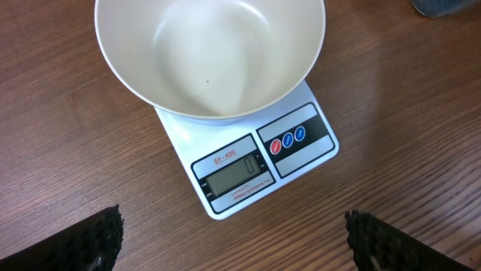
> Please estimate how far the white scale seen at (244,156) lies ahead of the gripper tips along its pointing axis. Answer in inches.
5.4 inches
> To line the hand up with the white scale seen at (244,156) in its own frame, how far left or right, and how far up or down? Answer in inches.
right by 0.1 inches, down by 2.1 inches
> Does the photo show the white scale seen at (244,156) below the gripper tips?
no
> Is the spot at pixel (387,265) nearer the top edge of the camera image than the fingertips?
no
